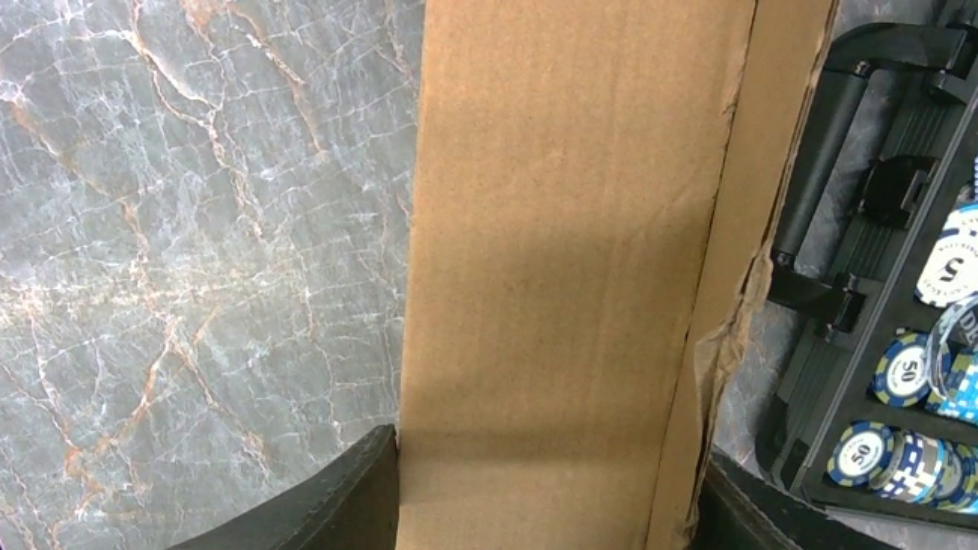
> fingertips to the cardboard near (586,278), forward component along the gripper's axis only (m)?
About 0.014 m, forward only.
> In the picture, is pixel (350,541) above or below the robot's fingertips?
Pixel (350,541) appears below the robot's fingertips in the picture.
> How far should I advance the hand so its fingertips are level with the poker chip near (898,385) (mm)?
Approx. 119 mm.
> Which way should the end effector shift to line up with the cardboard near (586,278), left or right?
Going by the photo, right.
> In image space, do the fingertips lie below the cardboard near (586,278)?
Yes.
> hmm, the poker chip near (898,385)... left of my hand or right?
Right.
